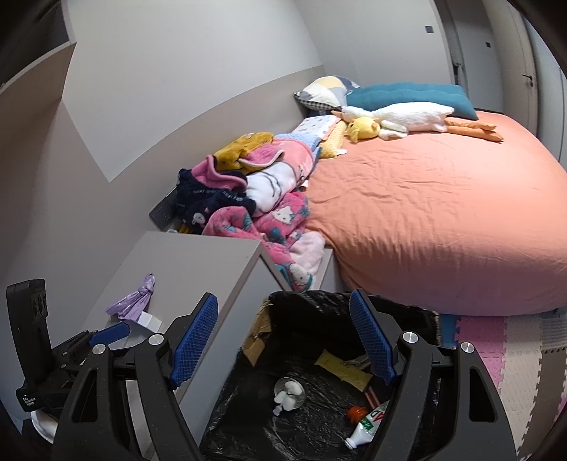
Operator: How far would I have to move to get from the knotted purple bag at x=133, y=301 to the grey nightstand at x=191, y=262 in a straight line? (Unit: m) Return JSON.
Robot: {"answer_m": 0.162}
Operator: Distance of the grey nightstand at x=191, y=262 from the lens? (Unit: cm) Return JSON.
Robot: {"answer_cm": 41.8}
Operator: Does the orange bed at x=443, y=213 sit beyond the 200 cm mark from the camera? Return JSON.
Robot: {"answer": false}
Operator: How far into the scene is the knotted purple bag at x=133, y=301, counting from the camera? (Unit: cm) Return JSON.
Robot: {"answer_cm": 36.4}
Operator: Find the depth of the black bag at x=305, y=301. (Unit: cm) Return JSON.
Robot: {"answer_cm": 38.8}
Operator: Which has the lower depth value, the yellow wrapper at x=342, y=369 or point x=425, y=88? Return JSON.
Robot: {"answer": "yellow wrapper at x=342, y=369"}
